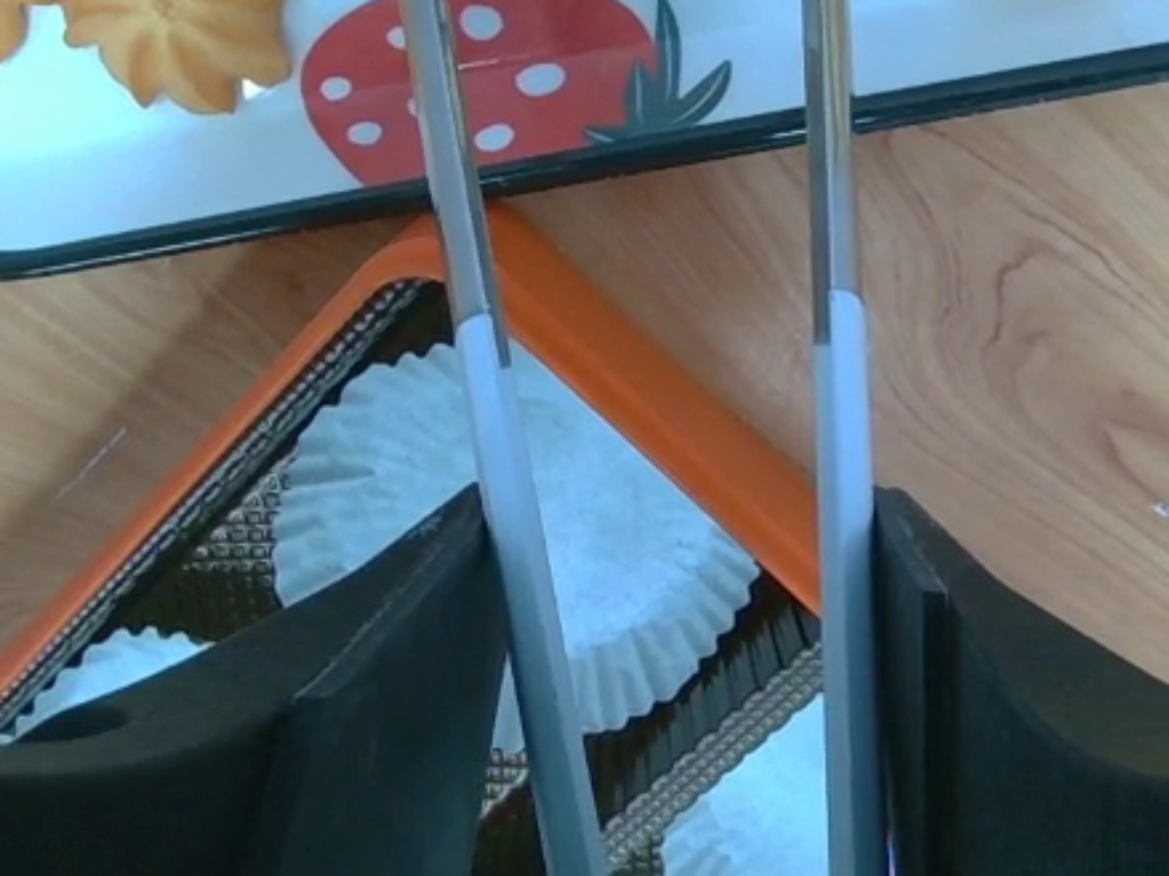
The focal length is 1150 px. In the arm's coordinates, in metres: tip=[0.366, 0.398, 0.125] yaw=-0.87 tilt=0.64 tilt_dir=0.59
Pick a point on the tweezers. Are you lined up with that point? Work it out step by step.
Tweezers: pixel (866, 837)
Where the gripper would land if it went straight down: (678, 405)
Error right in the image ~ 0.017 m
Error up in the image ~ -0.025 m
Image right, in the arm's axes = (cos(yaw), sin(yaw)) = (cos(-0.87), sin(-0.87)) = (0.645, -0.764)
Image up, in the arm's axes = (-sin(yaw), cos(yaw)) = (0.764, 0.645)
Move = error right * image right + error up * image up = 0.017 * (0.645, -0.764) + (-0.025) * (0.764, 0.645) = (-0.008, -0.029) m
Target = tip + move = (0.366, 0.398) + (-0.008, -0.029) = (0.358, 0.369) m
Length of the move = sqrt((-0.008)**2 + (-0.029)**2) = 0.030 m
Lined up (within 0.02 m)? 0.030 >= 0.02, so no
